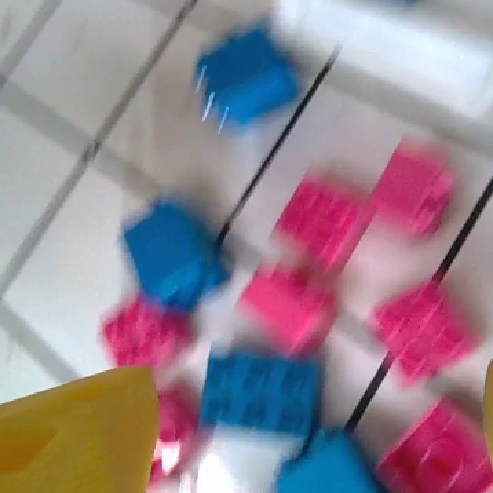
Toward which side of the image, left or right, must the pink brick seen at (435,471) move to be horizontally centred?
left

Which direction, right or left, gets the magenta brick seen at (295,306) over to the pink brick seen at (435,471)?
right

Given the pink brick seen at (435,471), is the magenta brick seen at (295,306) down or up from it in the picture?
up

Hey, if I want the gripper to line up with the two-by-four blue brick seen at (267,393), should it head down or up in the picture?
down

